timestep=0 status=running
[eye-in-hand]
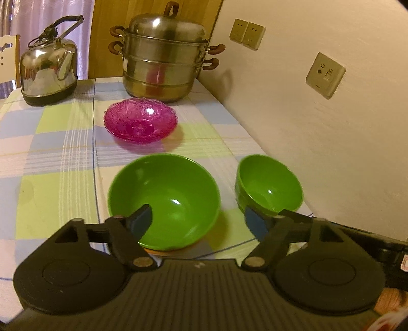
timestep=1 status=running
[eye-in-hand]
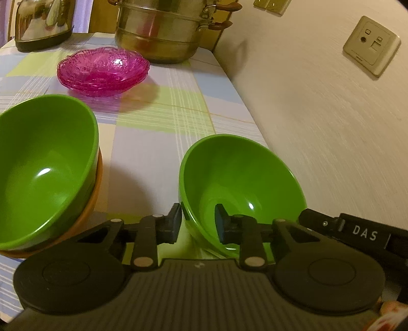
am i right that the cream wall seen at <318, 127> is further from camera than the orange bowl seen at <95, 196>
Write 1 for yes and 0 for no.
1
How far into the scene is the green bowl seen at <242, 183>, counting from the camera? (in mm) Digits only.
239
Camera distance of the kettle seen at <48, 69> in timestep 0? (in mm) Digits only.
393
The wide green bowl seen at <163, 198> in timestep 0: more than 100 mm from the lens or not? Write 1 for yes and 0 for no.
1
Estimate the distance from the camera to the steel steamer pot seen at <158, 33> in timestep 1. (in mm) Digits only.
385
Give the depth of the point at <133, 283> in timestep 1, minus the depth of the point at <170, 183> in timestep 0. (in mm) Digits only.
-259
